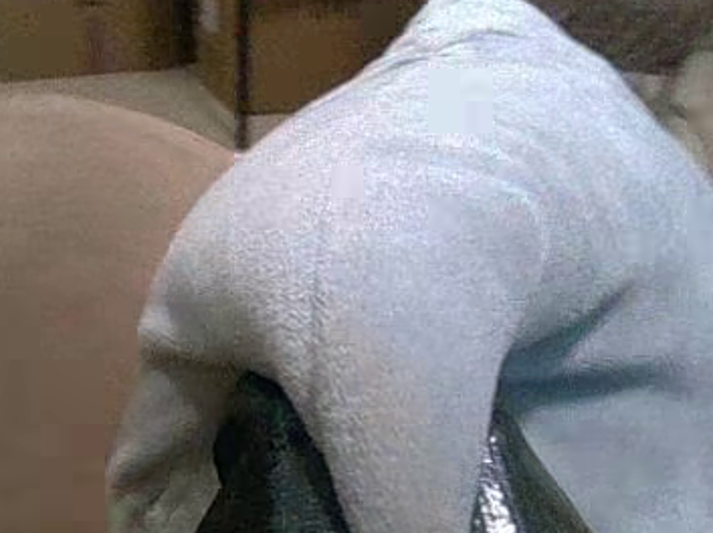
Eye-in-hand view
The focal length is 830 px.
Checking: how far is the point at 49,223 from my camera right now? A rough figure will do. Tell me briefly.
Depth: 18in.
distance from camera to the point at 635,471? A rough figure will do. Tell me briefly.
Around 4in.
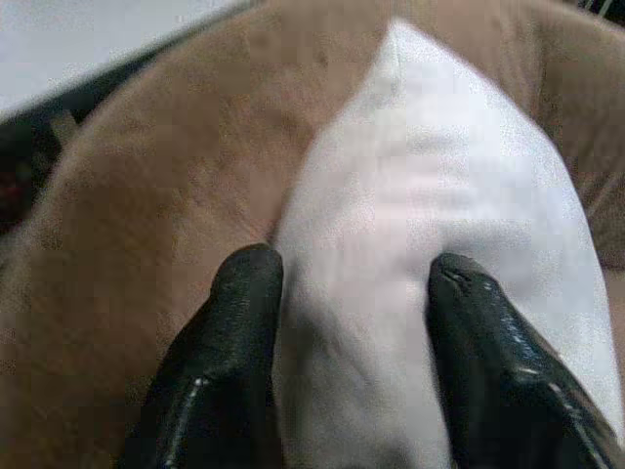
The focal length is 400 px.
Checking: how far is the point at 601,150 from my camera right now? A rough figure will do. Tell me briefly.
Depth: 21in.
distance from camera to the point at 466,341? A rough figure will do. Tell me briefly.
Around 3in.
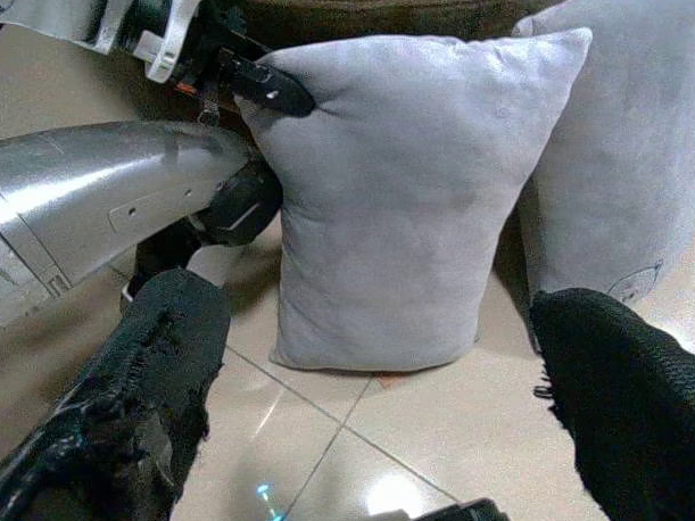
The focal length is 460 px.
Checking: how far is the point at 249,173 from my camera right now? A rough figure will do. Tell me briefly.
Depth: 17in.
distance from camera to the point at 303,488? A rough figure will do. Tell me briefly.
Around 22in.
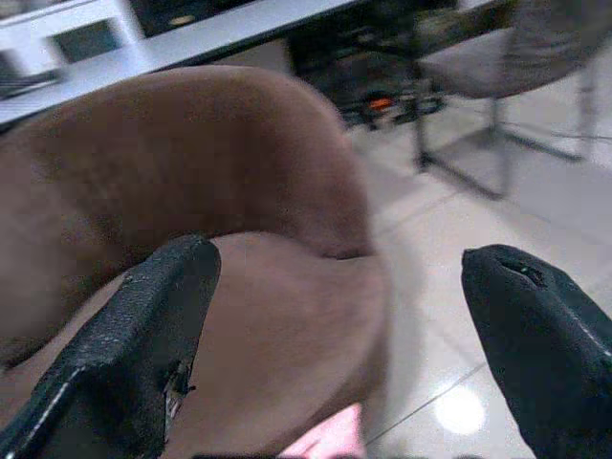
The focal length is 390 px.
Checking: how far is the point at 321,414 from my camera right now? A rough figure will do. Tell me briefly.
Depth: 22in.
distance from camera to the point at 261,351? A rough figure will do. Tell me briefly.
Around 24in.
